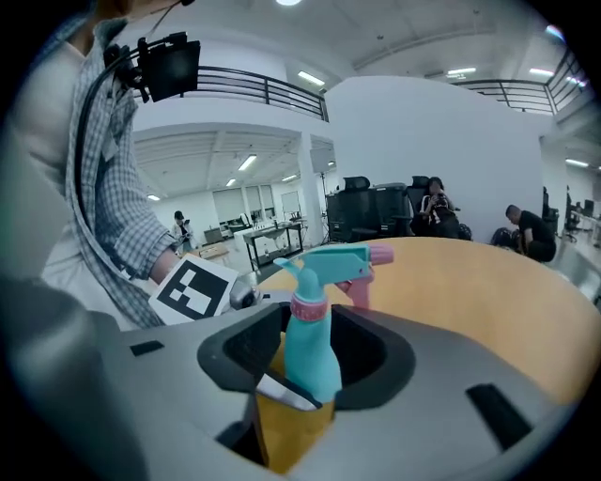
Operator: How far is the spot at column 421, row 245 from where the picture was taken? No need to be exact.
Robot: 0.5m
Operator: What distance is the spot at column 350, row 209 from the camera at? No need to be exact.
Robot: 1.5m
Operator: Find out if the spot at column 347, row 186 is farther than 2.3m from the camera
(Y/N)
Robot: N
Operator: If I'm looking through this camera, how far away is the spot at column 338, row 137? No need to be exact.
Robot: 2.7m
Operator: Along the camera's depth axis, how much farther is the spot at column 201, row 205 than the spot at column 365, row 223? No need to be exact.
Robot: 2.8m
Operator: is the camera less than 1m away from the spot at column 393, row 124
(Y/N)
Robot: N
